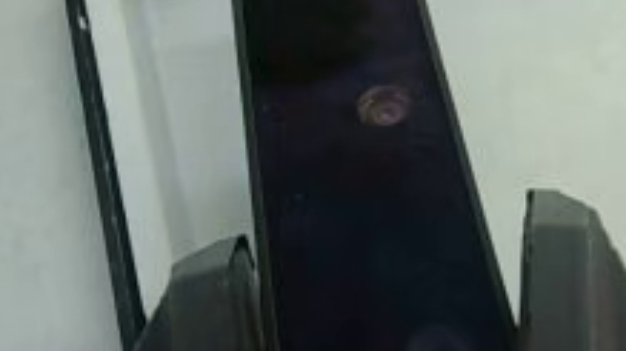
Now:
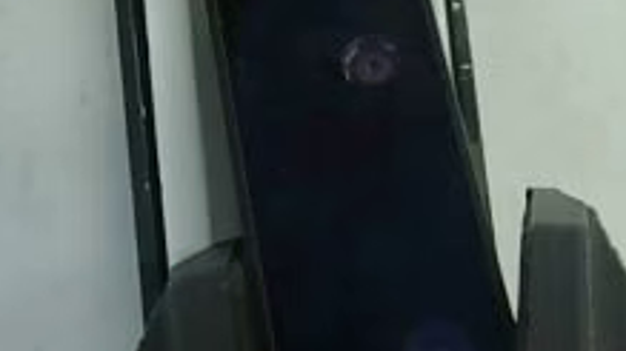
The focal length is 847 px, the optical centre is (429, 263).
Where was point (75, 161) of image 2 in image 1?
[56, 233]
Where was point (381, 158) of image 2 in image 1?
moved
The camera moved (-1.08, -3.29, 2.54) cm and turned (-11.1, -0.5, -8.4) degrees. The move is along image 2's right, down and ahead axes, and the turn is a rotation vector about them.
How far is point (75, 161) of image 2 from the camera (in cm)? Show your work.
Same point in image 1: (56, 233)
Lens distortion: small
Corrected for the turn = (56, 233) rotated by (11.1, 0.5, 8.4) degrees = (74, 10)
Shift in y = 10 − 161 = -151 px
Pixels from centre = 10 − 263 = -253 px
Depth = (focal length × move down − pixels from centre × move ahead) / shift = (847 × (-3.29) − (-253) × 2.54) / (-151) = (-2786.63 − (-642.62)) / (-151) = -2144.01 / (-151) = 14.2 cm
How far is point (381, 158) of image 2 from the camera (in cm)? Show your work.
Same point in image 1: it moved, so can't triangulate
Depth ≈ 10.6 cm
